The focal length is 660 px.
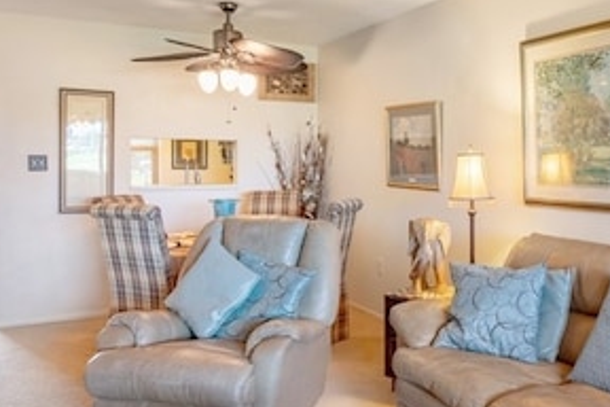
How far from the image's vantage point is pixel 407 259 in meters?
5.04

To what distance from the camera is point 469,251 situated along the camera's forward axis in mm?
4260

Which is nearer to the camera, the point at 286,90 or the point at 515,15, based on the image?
the point at 515,15

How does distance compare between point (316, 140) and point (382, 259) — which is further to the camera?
point (316, 140)

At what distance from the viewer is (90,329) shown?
18.6 feet

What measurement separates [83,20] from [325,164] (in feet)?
7.54

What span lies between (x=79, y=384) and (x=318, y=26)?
329 cm

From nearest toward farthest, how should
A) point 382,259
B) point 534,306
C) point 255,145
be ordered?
point 534,306
point 382,259
point 255,145

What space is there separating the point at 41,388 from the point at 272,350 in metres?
1.91

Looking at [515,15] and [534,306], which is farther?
[515,15]

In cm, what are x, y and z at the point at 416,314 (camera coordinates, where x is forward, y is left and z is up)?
(299, -52, -51)

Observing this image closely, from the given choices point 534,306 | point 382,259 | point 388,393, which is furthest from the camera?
point 382,259

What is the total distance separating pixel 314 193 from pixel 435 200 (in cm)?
155

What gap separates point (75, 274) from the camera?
6002mm

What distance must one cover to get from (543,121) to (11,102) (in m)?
4.21

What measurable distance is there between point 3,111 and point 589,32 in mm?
4538

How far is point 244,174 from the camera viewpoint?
641cm

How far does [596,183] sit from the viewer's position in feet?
10.5

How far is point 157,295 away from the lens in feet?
15.1

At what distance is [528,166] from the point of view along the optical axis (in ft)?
12.0

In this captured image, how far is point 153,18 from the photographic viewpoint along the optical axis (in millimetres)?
5607

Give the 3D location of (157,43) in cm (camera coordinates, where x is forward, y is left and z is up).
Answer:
(607, 120, 137)

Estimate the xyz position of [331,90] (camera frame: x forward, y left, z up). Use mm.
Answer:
(6301, -279, 1064)
